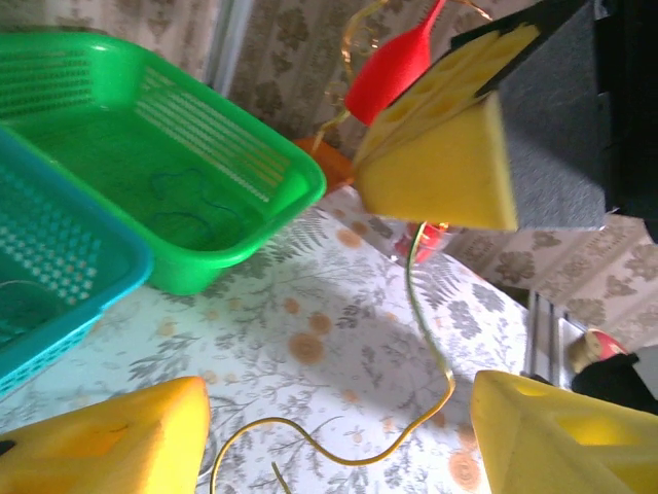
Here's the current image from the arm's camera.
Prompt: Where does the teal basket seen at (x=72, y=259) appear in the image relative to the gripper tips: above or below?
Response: The teal basket seen at (x=72, y=259) appears above the gripper tips in the image.

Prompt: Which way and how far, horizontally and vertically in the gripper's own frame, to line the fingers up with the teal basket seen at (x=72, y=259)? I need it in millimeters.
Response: It's 214 millimeters to the left and 78 millimeters down.

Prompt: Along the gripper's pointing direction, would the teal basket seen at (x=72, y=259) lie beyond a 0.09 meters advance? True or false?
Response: True.

